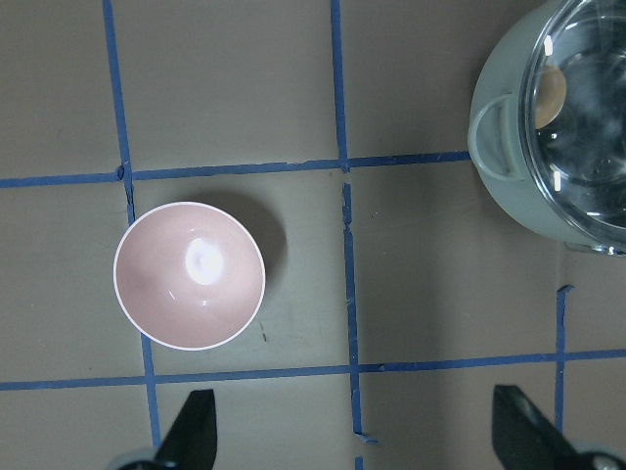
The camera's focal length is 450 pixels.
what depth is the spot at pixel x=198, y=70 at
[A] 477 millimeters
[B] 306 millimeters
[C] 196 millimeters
A
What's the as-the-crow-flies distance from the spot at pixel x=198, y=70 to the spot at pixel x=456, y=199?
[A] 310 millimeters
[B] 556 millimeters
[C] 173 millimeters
A
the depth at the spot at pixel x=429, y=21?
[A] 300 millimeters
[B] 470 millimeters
B
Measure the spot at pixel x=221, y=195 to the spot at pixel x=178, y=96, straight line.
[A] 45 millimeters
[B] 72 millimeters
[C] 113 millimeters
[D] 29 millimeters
C
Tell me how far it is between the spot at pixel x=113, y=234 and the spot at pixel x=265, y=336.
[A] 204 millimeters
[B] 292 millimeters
A
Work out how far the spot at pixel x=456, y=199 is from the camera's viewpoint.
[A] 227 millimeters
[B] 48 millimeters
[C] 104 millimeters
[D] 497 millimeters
D
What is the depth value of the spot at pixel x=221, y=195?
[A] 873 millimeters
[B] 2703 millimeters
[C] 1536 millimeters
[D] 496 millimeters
D
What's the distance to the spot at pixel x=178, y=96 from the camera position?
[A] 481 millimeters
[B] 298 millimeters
A
